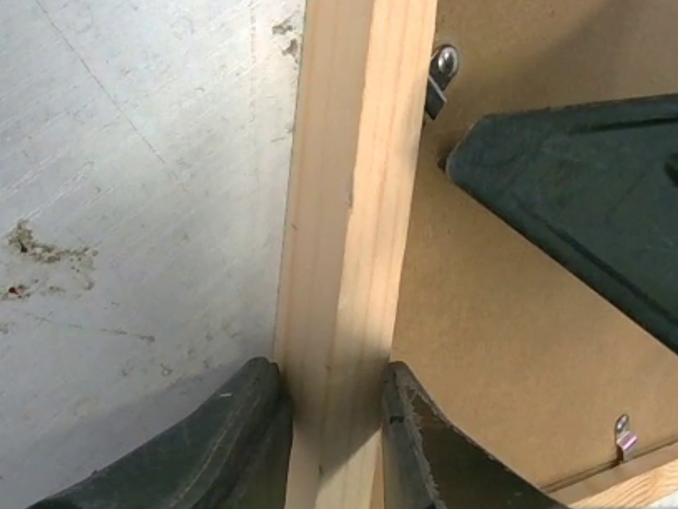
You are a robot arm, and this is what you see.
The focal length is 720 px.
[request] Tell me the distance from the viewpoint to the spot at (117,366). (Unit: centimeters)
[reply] The depth is 13.0 centimeters.
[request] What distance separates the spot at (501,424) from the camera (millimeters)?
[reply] Roughly 197 millimeters from the viewpoint.
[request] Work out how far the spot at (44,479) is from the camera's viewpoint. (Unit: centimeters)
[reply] About 12.7 centimeters from the camera.
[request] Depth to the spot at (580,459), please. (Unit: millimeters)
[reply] Close to 229 millimeters.
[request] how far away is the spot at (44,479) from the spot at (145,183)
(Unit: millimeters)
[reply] Around 56 millimeters, point to point.
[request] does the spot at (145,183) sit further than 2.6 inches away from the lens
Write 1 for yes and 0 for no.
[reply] 1
